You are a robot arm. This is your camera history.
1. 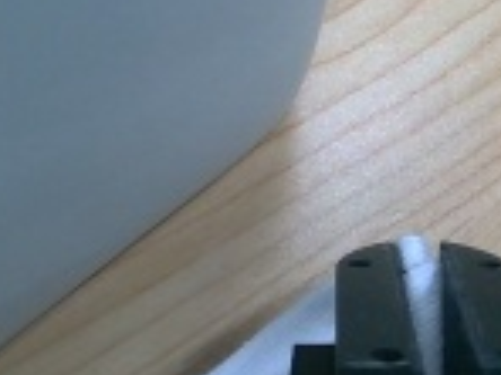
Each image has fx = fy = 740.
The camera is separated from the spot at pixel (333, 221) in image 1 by 0.20 m.
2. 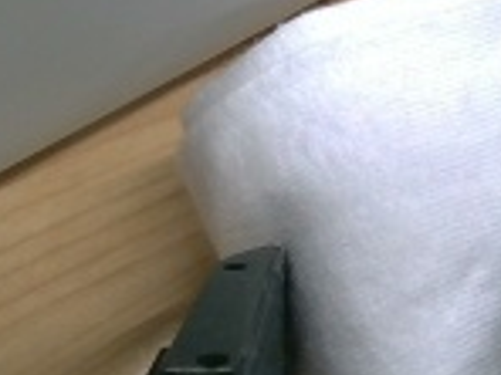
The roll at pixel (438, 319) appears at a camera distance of 0.13 m.
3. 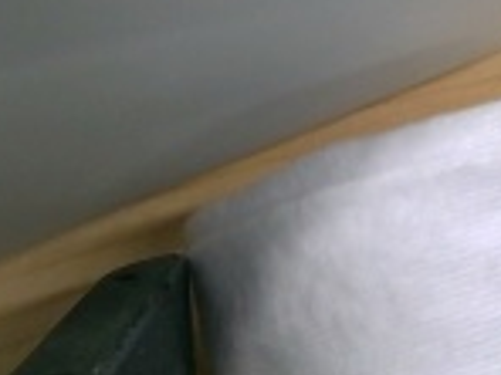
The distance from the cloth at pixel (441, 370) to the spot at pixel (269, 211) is 0.03 m.
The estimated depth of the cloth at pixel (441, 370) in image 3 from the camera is 0.09 m.
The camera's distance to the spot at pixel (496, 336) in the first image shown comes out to 0.08 m.
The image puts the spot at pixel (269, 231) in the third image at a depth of 0.11 m.
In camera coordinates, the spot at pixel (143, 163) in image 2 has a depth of 0.20 m.
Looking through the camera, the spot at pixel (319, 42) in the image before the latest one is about 0.14 m away.
